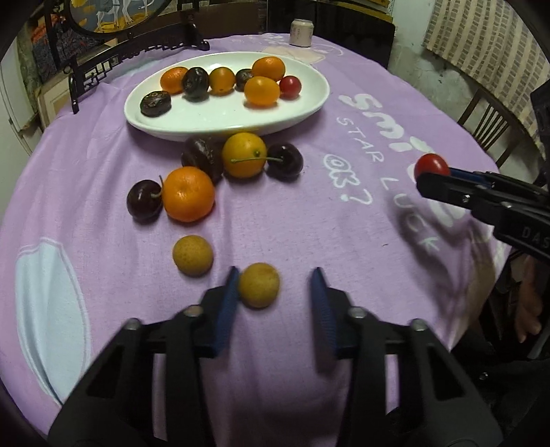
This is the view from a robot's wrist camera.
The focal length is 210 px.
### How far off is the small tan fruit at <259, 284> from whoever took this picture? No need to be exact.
Looks like 10 centimeters.

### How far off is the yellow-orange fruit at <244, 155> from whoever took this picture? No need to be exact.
Looks like 14 centimeters.

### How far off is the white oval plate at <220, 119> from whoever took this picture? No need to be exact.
Looks like 20 centimeters.

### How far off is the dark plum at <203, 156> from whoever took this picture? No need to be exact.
Looks like 14 centimeters.

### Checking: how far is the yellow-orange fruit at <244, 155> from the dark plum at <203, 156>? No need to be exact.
Straight line: 3 centimeters.

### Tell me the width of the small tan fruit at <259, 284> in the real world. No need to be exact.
Best guess: 2 centimeters.

